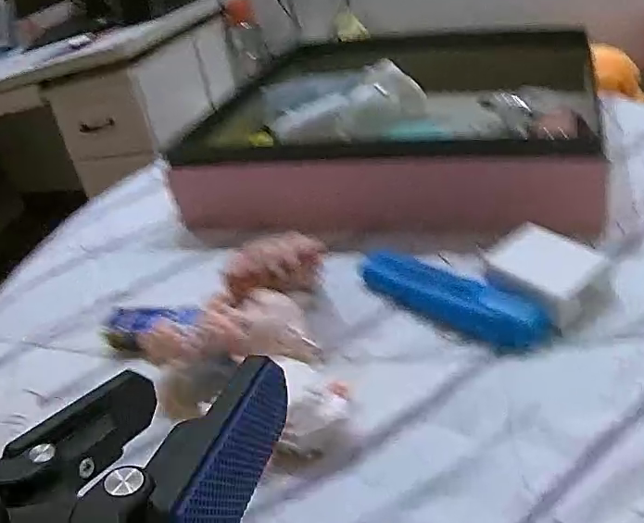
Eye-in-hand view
what is distance of the blue case @ x=453, y=301 to the camera
I need it in meters. Use a full sentence.
Measured from the camera, the blue case @ x=453, y=301 is 0.251 metres away.
what is distance of the white box @ x=550, y=273 to the camera
I need it in meters. Use a full sentence.
Measured from the camera, the white box @ x=550, y=273 is 0.236 metres away.
what is distance of the point at x=524, y=450 to the camera
I need it in meters. Use a full sentence.
Measured from the camera, the point at x=524, y=450 is 0.190 metres away.
what is distance of the desk @ x=45, y=72 to the camera
I need it in meters. Use a full sentence.
Measured from the camera, the desk @ x=45, y=72 is 1.182 metres away.
what is distance of the pink plush toy @ x=258, y=315 to the camera
I need it in meters. Use a full sentence.
Measured from the camera, the pink plush toy @ x=258, y=315 is 0.248 metres away.
what is distance of the pink storage box @ x=388, y=183 to the camera
I need it in meters. Use a full sentence.
Measured from the camera, the pink storage box @ x=388, y=183 is 0.314 metres away.
Is the point at x=528, y=41 nearer than 0.2 metres to the camera or not?
No.
Length of the straight line joining the pink storage box @ x=388, y=183 and the pink plush toy @ x=258, y=315? I need it in meters. Use a full sentence.
A string stretched from the pink storage box @ x=388, y=183 to the pink plush toy @ x=258, y=315 would measure 0.113 metres.
